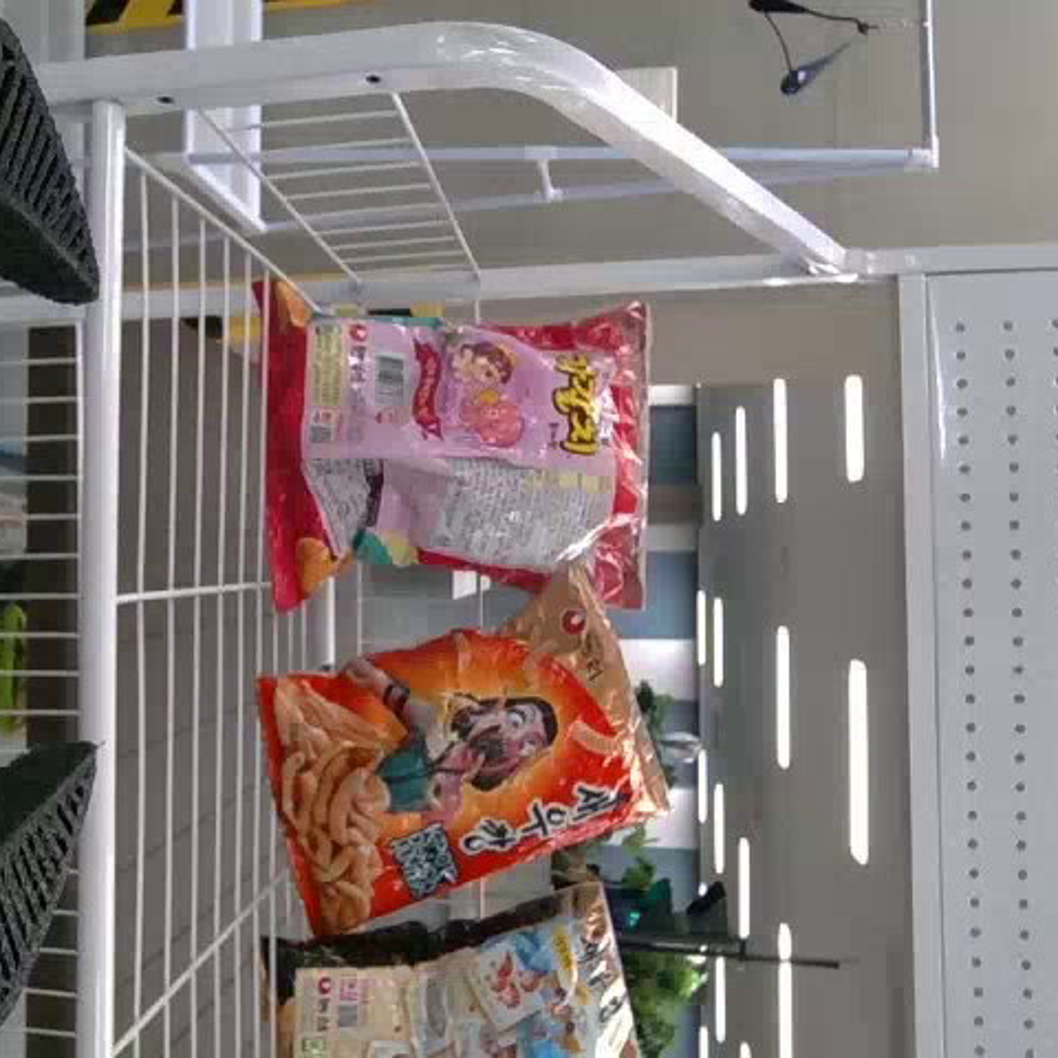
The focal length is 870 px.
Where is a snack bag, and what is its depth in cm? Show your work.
Position in the image: (452, 759)
Opposite edges: (281, 812), (629, 684)
Size in the image = sqrt((629 - 281)^2 + (812 - 684)^2) = 371 px
Physical size: about 19.8 cm
Depth = focal length * physical size / size in the image = 870 * 19.8 / 371 = 46.4 cm
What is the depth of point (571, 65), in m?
0.295
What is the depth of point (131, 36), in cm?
176.8
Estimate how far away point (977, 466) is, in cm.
47.9
